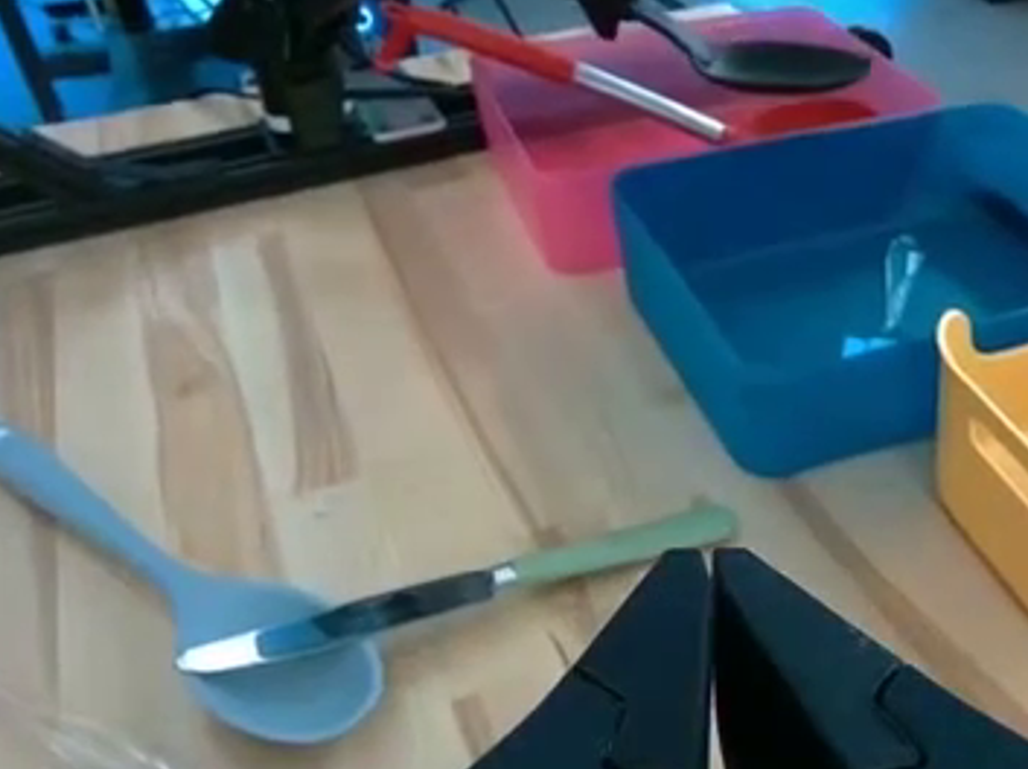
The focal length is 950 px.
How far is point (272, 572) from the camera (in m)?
0.389
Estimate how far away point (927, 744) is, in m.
0.063
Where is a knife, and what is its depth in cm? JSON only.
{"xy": [543, 560], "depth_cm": 37.4}
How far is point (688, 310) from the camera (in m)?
0.426
